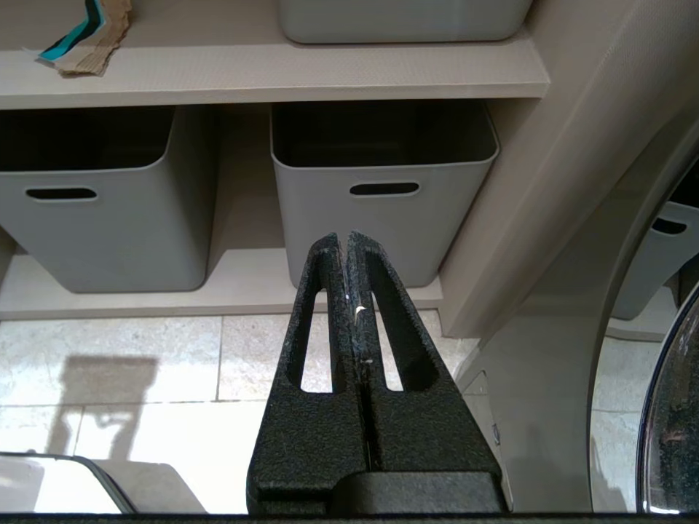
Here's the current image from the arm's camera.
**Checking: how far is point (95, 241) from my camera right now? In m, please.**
0.598 m

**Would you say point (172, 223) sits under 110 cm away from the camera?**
Yes

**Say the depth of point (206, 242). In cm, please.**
73.7 cm

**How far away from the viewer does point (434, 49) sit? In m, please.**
0.453 m

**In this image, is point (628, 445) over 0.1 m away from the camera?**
Yes

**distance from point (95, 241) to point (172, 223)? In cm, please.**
11.6 cm

